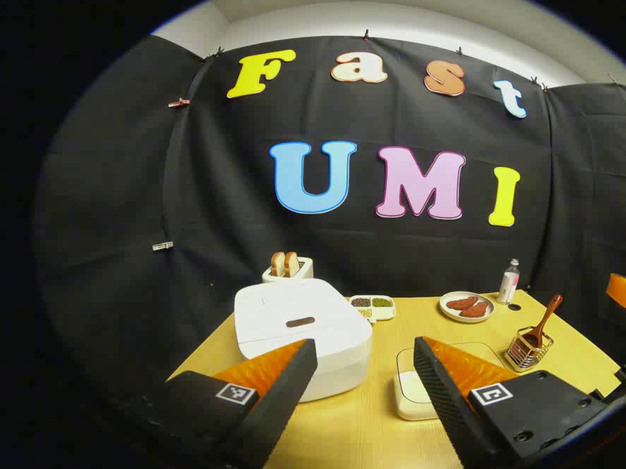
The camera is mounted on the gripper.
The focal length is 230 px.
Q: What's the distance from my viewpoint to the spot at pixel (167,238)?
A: 86.8cm
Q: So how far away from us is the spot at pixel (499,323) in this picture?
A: 48.2cm
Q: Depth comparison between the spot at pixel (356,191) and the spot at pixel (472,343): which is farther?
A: the spot at pixel (356,191)
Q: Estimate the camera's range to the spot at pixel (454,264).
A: 78.8cm
